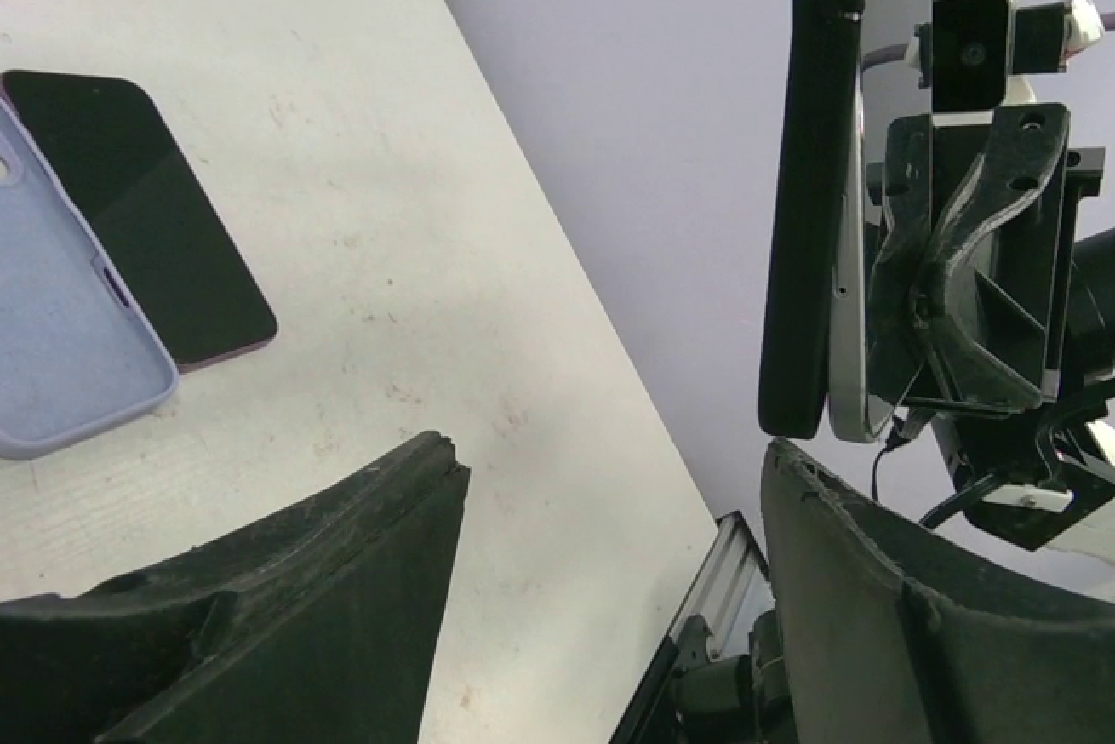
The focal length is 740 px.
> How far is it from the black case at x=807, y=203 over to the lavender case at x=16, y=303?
About 313 millimetres
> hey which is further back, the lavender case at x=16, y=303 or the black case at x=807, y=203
The lavender case
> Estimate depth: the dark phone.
About 342 millimetres
